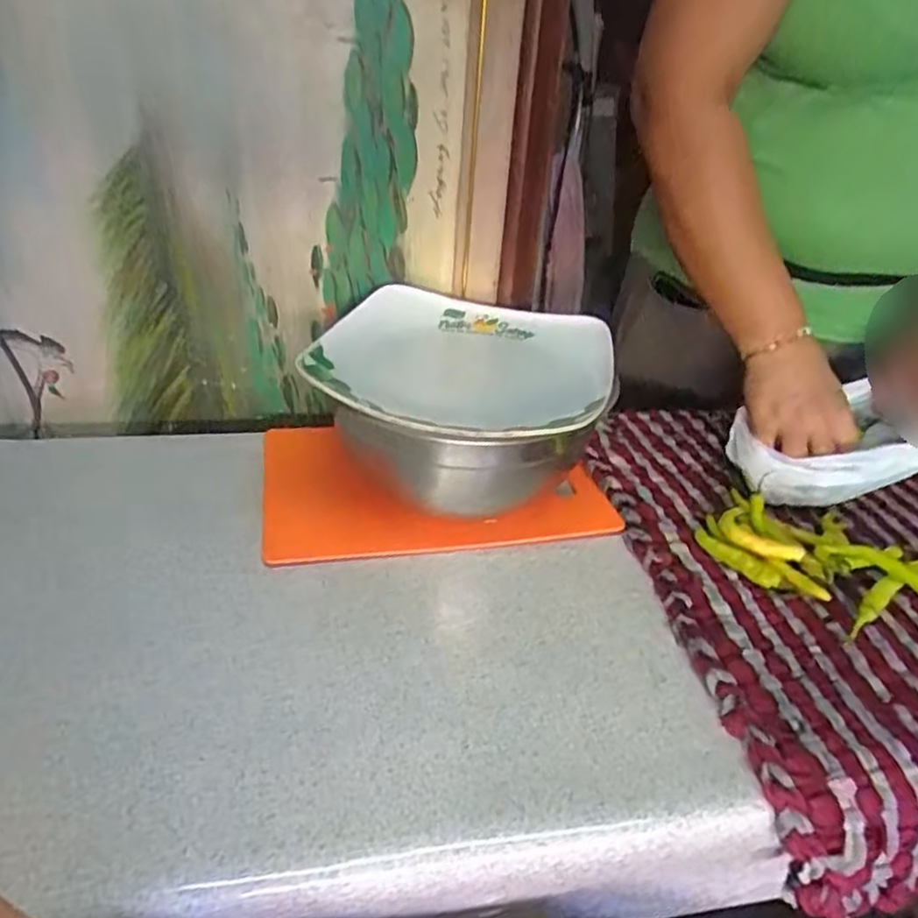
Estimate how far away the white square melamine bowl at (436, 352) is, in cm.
54.1
